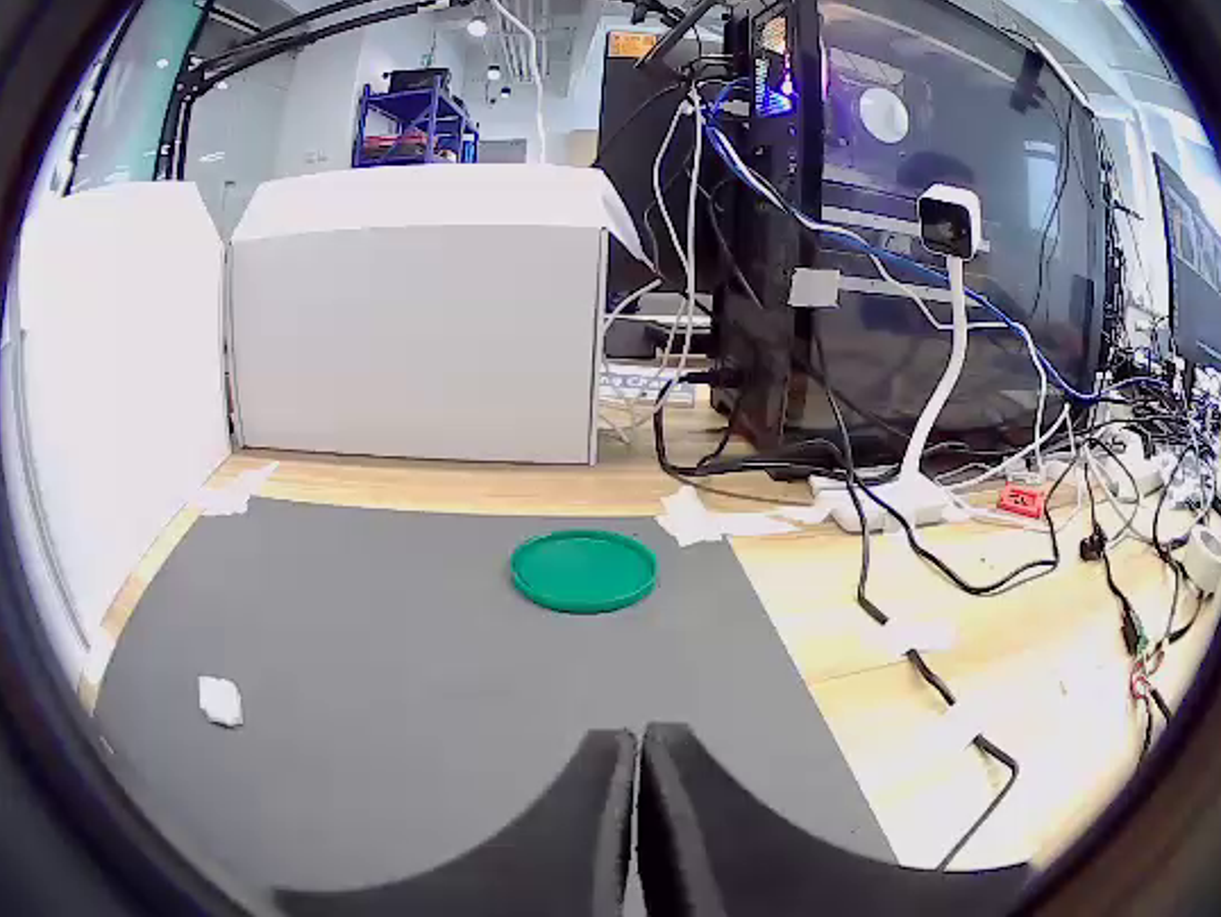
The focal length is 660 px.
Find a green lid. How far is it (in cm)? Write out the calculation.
Position in the image: (584, 568)
Edge pixels: (511, 571), (657, 571)
Size in the image = 657 - 511 = 146 px
Real size ~ 8.5 cm
Depth = focal length * real size / size in the image = 660 * 8.5 / 146 = 38.4 cm
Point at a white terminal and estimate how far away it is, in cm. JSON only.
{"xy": [221, 700], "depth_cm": 18.3}
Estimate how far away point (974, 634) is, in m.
0.29
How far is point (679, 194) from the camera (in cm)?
64.2
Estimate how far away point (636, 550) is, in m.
0.39
